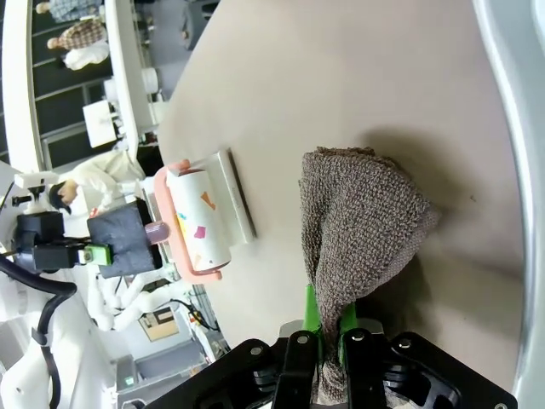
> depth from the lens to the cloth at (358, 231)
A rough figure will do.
Roughly 4 in.
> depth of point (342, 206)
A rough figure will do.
Roughly 5 in.
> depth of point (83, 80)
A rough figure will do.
Roughly 197 in.
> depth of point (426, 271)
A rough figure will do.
Roughly 6 in.
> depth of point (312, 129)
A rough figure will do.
Roughly 7 in.
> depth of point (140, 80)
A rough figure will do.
Roughly 53 in.
